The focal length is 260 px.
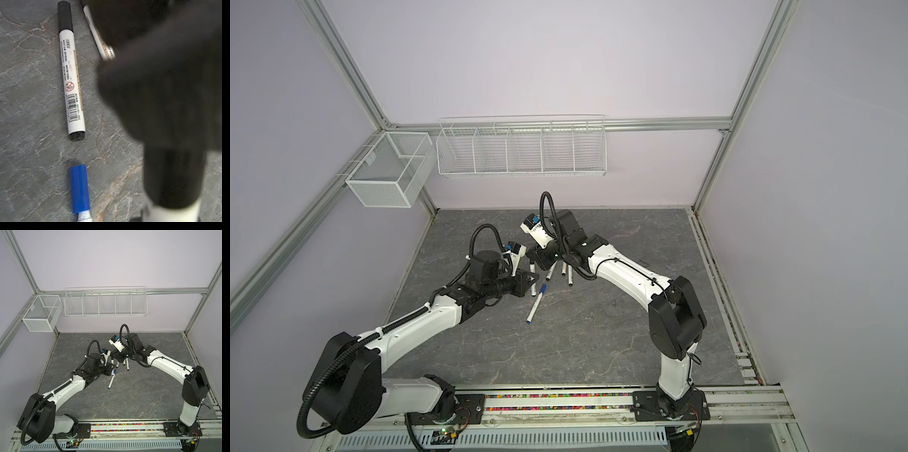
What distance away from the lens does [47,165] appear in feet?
0.76

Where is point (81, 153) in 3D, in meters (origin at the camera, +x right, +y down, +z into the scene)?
(-0.024, 0.034, 0.243)

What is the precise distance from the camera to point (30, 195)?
223 mm

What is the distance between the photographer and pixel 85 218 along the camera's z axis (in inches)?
8.50

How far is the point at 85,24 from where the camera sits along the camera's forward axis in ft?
0.94

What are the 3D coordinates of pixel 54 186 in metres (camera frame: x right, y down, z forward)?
(-0.043, 0.057, 0.229)

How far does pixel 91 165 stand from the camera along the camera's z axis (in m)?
0.24

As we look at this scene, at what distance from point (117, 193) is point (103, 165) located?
0.086 feet

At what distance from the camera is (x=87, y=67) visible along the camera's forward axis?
27.0 centimetres

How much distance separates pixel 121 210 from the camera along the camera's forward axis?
0.23m

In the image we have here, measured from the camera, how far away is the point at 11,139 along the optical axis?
0.23 m

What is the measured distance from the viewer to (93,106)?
0.26 meters

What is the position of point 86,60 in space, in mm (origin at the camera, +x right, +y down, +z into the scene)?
(-23, -50, 273)

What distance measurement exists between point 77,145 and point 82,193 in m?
0.04
